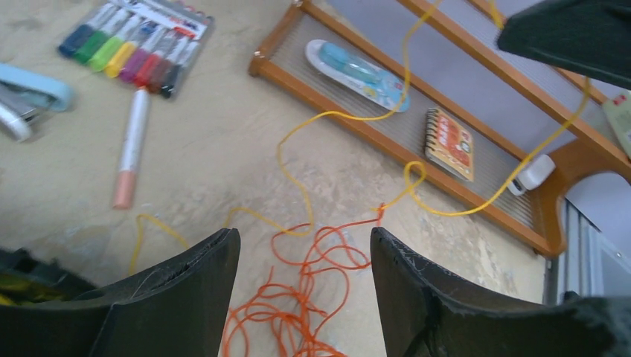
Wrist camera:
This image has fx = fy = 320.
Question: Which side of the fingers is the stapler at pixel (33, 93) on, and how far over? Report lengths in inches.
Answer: left: 8.5 in

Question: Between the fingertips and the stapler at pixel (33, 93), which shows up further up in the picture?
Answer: the stapler at pixel (33, 93)

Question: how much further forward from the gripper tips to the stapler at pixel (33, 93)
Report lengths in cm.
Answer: 13.6 cm

